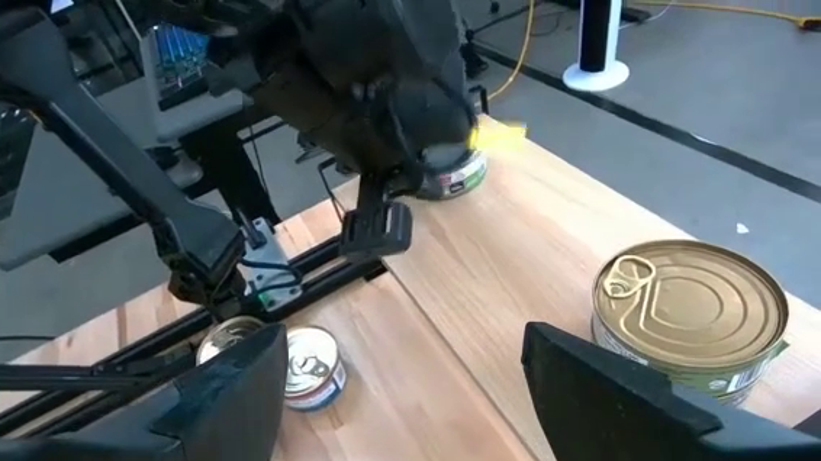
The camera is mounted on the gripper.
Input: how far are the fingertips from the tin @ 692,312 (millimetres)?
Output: About 208 mm
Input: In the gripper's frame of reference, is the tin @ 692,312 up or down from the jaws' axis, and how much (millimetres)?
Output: 55 mm down
